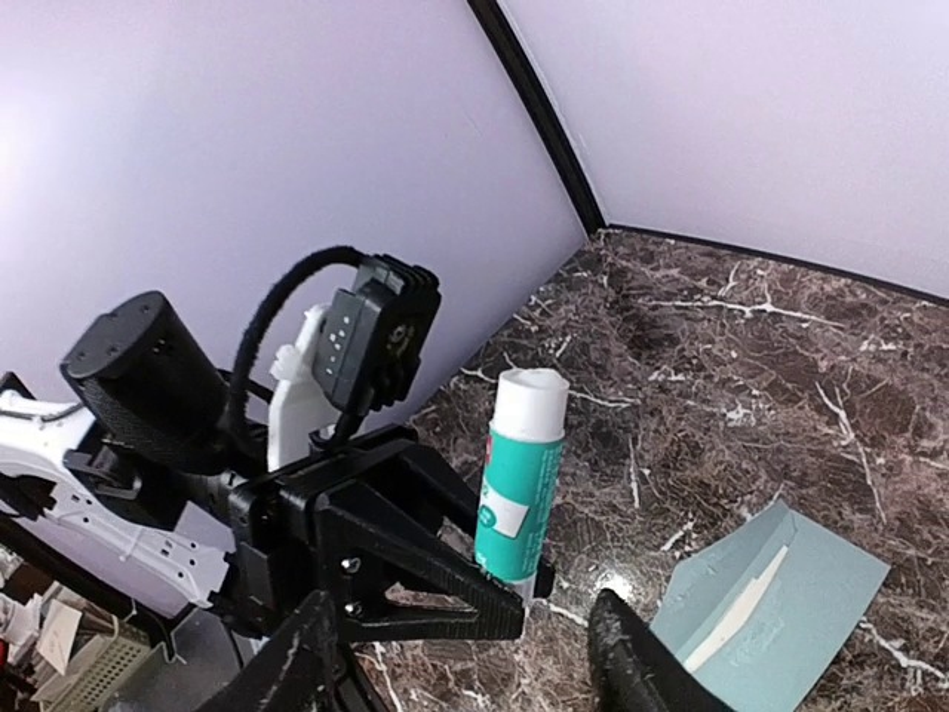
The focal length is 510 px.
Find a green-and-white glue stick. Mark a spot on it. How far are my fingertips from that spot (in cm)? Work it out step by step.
Where the fingertips would meet: pixel (462, 614), depth: about 9.4 cm
Green-and-white glue stick: pixel (525, 441), depth: about 14.5 cm
Forward = object depth - fingertip depth = 14.5 - 9.4 = 5.1 cm
Right of the fingertips: about 1.8 cm
Down from the fingertips: about -2.8 cm
Straight-line distance = sqrt(forward^2 + right^2 + down^2) = sqrt(5.1^2 + 1.8^2 + (-2.8)^2) = 6.1 cm
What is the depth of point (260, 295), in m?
0.609
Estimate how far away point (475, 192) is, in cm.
73.5
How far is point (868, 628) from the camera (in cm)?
26.6
